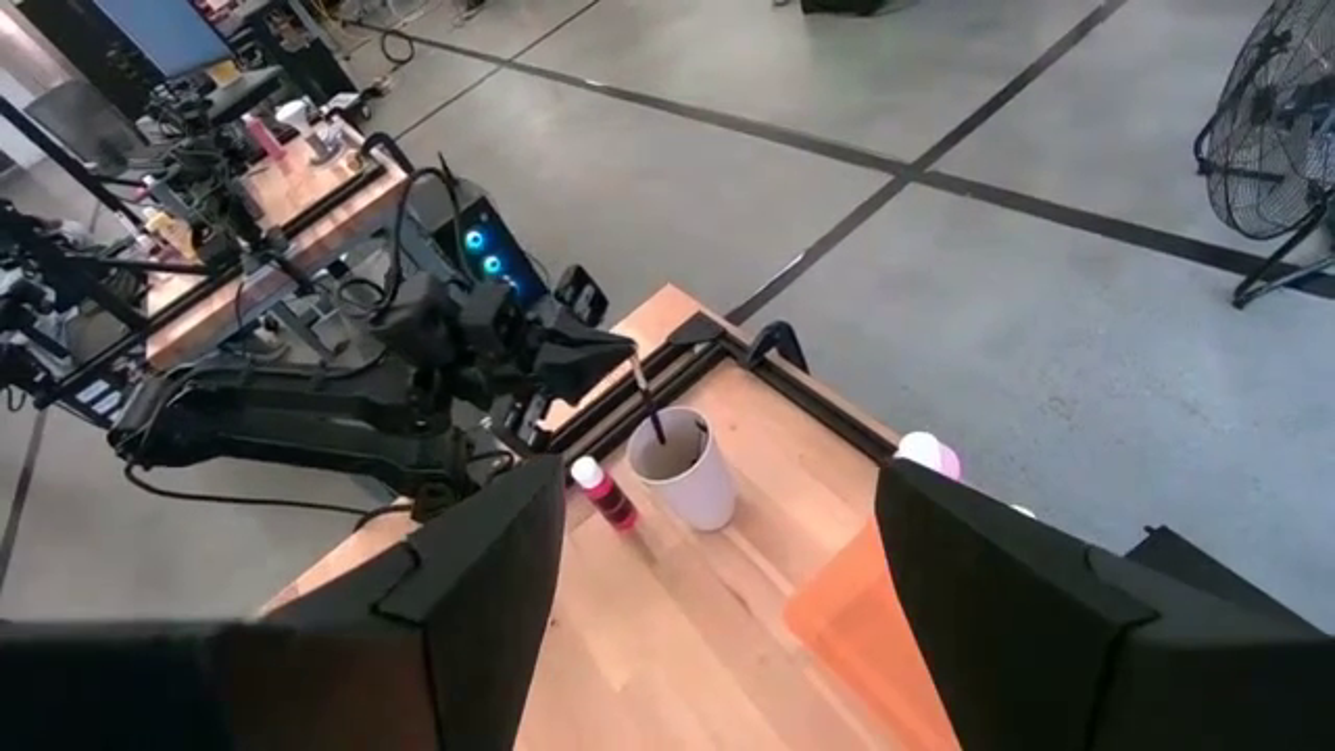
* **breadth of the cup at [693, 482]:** 76mm
